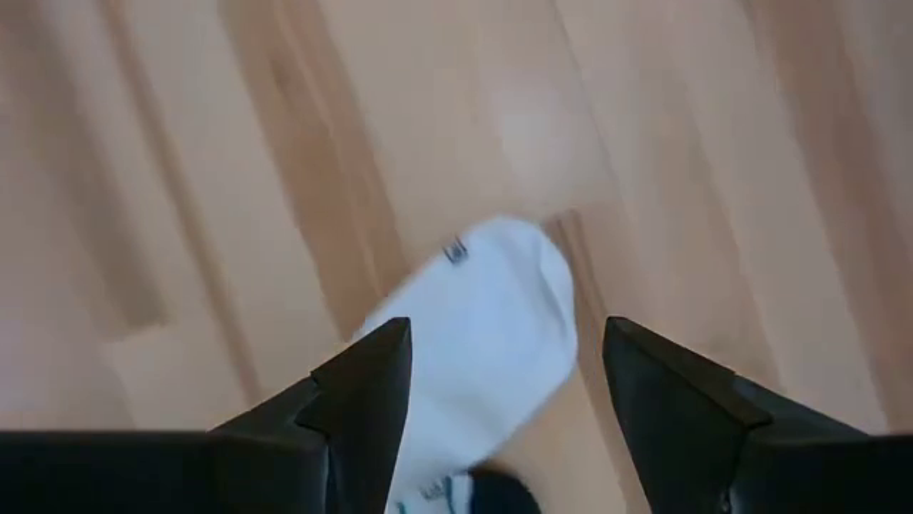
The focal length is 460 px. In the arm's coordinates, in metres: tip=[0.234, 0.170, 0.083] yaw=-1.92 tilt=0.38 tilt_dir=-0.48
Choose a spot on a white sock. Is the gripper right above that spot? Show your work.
White sock: pixel (478, 343)
Spot straight below the gripper: (473, 307)
Offset right in the picture ~ 0.002 m
Offset up in the picture ~ -0.014 m
Picture right, in the arm's axes = (cos(yaw), sin(yaw)) = (cos(-1.92), sin(-1.92)) = (-0.342, -0.940)
Picture up, in the arm's axes = (-sin(yaw), cos(yaw)) = (0.940, -0.342)
Move = offset right * picture right + offset up * picture up = 0.002 * (-0.342, -0.940) + (-0.014) * (0.940, -0.342) = (-0.014, 0.003) m
Goal = tip + move = (0.234, 0.170) + (-0.014, 0.003) = (0.220, 0.173) m
Distance to move = sqrt((-0.014)**2 + 0.003**2) = 0.014 m
Lined up (within 0.02 m)? 0.014 < 0.02, so yes
